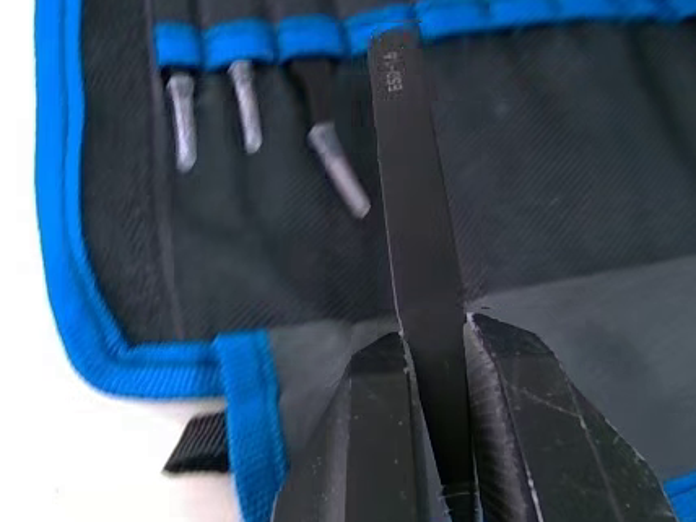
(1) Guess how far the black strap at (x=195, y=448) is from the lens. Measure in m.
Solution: 0.122 meters
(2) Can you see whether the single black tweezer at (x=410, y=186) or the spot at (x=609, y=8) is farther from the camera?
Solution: The spot at (x=609, y=8)
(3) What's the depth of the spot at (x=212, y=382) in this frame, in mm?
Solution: 125 millimeters
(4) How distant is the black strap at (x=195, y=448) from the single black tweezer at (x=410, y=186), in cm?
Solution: 6.4 centimeters
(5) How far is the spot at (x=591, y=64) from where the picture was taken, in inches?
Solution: 6.6 inches
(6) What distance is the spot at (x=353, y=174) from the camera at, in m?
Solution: 0.145 meters
